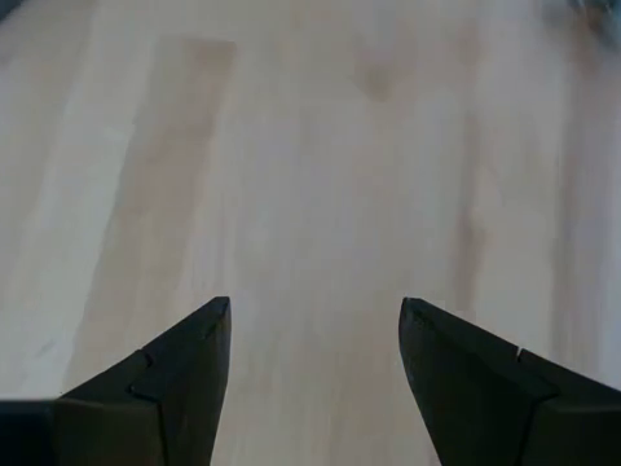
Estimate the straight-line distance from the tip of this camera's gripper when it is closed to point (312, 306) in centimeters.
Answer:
10.6

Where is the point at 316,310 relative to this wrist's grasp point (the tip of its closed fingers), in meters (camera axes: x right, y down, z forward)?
(0.003, 0.019, 0.104)

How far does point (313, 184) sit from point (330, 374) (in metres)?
0.099

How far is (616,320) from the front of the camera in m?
0.212

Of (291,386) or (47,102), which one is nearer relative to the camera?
(291,386)

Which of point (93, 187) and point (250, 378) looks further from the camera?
point (93, 187)

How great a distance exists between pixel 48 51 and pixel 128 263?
151mm

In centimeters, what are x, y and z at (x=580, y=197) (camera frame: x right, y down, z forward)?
(13.7, -1.8, 22.6)

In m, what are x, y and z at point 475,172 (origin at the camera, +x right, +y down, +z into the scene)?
(0.086, -0.032, 0.229)

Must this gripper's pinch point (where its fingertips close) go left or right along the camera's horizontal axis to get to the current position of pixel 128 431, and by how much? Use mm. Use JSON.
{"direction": "left", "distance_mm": 22}

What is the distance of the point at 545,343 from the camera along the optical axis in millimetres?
209

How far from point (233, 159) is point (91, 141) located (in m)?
0.087

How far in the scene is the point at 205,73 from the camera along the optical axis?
0.245 m

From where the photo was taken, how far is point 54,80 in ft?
0.805

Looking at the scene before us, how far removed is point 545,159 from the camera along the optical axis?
23.0 cm

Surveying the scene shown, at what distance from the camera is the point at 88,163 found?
0.233 metres

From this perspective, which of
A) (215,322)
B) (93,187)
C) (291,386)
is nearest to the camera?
(215,322)

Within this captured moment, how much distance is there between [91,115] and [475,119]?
8.67 inches

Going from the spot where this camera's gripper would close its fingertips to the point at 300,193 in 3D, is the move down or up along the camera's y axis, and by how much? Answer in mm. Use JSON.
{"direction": "up", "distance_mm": 42}

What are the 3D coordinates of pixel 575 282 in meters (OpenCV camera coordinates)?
(0.129, 0.025, 0.216)

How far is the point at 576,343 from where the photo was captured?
0.687 feet

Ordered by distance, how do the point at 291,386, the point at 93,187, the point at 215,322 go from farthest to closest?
the point at 93,187 → the point at 291,386 → the point at 215,322

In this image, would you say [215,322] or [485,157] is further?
[485,157]

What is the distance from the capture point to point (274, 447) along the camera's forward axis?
0.656 ft

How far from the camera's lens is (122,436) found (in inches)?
1.83

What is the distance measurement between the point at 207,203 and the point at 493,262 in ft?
0.497

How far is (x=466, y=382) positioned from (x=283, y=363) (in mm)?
143
